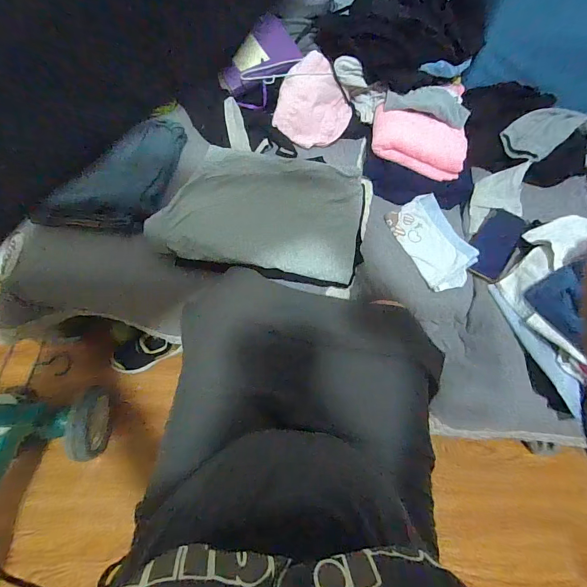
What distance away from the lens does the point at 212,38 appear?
2.197ft

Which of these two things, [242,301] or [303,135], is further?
[303,135]

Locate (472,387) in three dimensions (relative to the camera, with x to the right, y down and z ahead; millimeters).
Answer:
(330, 169, 691)

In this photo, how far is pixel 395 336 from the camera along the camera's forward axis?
573mm

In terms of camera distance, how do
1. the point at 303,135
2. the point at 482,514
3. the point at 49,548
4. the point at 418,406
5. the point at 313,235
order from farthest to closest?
the point at 482,514 > the point at 49,548 > the point at 303,135 > the point at 313,235 > the point at 418,406

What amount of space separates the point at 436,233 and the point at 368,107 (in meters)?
0.310

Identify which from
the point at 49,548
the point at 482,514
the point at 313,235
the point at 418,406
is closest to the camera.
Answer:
the point at 418,406

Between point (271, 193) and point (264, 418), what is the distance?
0.383 meters

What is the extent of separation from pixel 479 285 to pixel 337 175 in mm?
336

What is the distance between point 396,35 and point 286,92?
0.257 meters

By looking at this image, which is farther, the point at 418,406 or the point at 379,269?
the point at 379,269

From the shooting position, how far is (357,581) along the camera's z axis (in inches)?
9.90

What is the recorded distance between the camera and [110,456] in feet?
2.916

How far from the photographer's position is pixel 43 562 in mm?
794

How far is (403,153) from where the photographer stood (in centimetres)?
65.5

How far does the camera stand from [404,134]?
0.654 metres

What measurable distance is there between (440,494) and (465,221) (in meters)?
0.694

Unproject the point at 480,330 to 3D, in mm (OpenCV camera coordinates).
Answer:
(344, 64, 680)

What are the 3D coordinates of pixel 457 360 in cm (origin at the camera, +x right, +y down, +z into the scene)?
(31.5, 12.3, 71.3)

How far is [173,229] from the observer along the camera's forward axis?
59.3cm

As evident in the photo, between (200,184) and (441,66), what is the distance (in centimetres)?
53.5

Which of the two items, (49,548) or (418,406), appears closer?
(418,406)

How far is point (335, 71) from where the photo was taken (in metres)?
0.706
